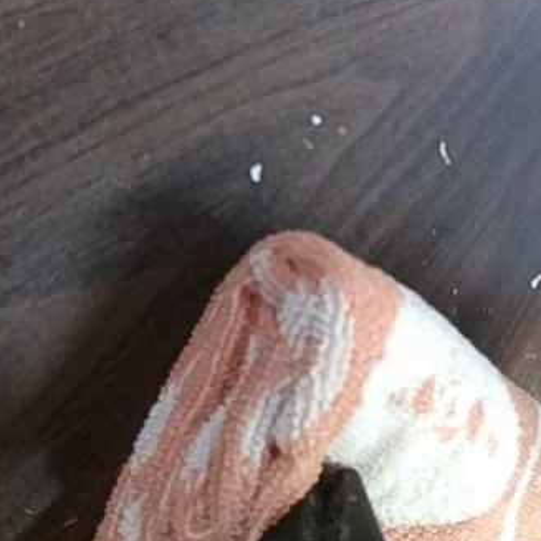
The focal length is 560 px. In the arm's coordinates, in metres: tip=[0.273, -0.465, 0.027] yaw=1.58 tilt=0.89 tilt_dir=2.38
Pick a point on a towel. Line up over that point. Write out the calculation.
Towel: at (315, 363)
Spot straight below the gripper: (259, 468)
Error right in the image ≈ -0.016 m (as if seen from straight overhead; perspective puts the point's pixel right of the landing spot)
Error up in the image ≈ 0.027 m
Image right, in the arm's axes = (cos(yaw), sin(yaw)) = (cos(1.58), sin(1.58)) = (-0.009, 1.000)
Image up, in the arm's axes = (-sin(yaw), cos(yaw)) = (-1.000, -0.009)
Move = error right * image right + error up * image up = -0.016 * (-0.009, 1.000) + 0.027 * (-1.000, -0.009) = (-0.027, -0.016) m
Goal = tip + move = (0.273, -0.465) + (-0.027, -0.016) = (0.246, -0.481) m
Length of the move = sqrt((-0.027)^2 + (-0.016)^2) = 0.031 m
Lined up already (within 0.02 m)? 0.031 >= 0.02, so no
